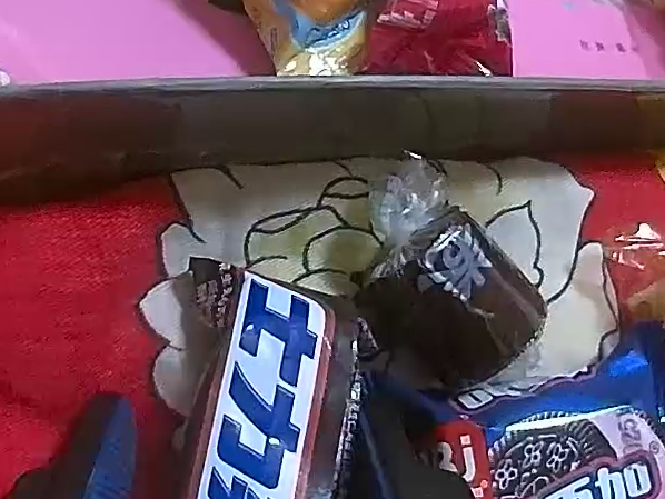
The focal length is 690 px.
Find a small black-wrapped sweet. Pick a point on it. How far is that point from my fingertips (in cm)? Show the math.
Where the fingertips would meet: pixel (247, 415), depth ≈ 13.1 cm
Small black-wrapped sweet: pixel (444, 296), depth ≈ 11.5 cm
Ahead = object depth − fingertip depth = 11.5 − 13.1 = -1.6 cm
Right of the fingertips ≈ 3.4 cm
Down from the fingertips ≈ -2.4 cm
Total distance = √(ahead² + right² + down²) = √((-1.6)² + 3.4² + (-2.4)²) = 4.5 cm
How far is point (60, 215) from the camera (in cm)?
11.9
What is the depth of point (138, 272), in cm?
12.0
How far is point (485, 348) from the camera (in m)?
0.12
